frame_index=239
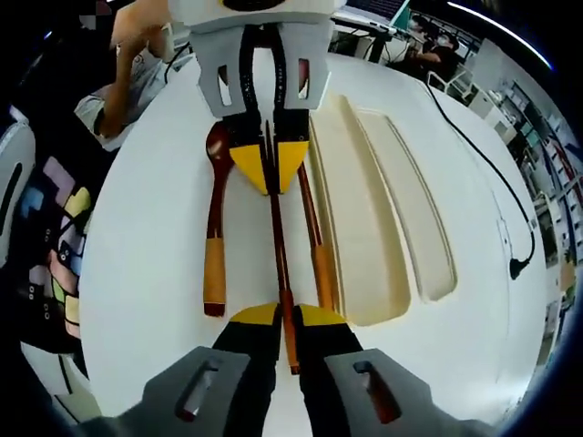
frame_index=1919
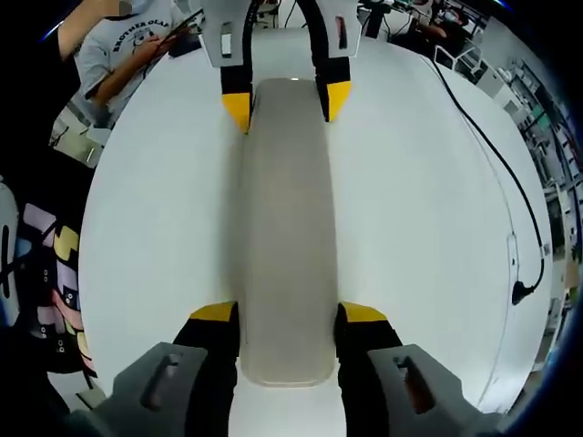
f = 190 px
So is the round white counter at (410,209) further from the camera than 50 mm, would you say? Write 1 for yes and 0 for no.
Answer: 1
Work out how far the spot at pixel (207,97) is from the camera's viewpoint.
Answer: 165 mm
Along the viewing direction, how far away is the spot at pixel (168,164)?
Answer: 142 mm
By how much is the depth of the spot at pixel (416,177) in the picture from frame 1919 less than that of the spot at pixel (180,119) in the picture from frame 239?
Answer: 53 mm
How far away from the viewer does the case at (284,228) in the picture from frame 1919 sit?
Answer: 104 mm
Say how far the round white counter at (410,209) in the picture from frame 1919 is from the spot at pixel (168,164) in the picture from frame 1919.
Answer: 206 mm
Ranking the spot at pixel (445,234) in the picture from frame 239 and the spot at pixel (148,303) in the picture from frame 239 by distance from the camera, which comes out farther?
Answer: the spot at pixel (445,234) in the picture from frame 239
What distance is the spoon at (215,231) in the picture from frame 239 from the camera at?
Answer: 129 mm
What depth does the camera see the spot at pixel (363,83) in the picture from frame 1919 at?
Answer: 171 mm
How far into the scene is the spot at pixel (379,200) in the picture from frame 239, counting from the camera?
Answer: 156 mm
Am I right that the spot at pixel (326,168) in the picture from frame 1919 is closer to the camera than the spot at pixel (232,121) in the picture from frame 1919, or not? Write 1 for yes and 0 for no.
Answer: 1
